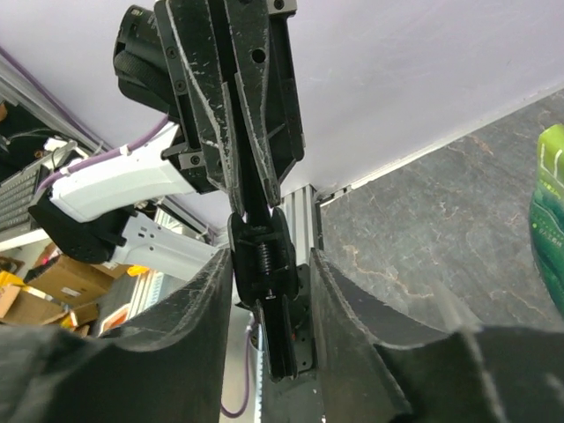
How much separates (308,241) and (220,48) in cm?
59.5

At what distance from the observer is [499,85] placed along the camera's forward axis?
2.240 ft

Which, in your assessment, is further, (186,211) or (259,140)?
(186,211)

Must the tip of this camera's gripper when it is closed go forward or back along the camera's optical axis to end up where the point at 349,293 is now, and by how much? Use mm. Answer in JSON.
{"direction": "back", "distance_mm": 50}

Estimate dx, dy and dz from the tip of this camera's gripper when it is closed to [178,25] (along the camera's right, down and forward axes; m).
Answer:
(-0.049, -0.113, 0.043)

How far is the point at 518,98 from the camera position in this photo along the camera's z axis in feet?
2.26

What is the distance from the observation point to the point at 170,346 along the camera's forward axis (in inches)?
2.43

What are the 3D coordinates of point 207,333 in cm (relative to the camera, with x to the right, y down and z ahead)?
(-1.8, 3.0, 9.1)

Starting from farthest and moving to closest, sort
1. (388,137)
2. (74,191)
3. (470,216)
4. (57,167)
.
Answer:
1. (388,137)
2. (470,216)
3. (57,167)
4. (74,191)

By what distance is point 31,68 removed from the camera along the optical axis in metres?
0.66

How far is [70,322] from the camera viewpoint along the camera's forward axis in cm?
273.4

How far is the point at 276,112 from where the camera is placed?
219 mm

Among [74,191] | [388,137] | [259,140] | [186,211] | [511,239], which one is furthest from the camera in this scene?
[186,211]

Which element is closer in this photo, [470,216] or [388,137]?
[470,216]

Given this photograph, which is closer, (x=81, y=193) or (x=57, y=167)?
(x=81, y=193)

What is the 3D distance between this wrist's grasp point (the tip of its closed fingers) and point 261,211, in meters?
0.02

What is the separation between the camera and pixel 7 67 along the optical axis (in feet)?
2.14

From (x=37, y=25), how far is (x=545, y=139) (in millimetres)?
730

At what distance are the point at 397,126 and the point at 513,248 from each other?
330 millimetres

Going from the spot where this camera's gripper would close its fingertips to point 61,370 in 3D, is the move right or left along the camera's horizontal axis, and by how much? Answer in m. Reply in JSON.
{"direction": "left", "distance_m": 0.017}

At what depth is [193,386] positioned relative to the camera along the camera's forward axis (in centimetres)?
7.6

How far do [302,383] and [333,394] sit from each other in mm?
546

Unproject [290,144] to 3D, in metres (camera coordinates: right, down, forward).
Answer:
(0.005, -0.040, 0.228)

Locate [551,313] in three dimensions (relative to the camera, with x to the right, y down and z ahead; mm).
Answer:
(320, 121, 452)

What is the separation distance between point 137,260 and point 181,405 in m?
0.48

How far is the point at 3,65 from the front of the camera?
0.65 metres

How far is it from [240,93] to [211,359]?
129 millimetres
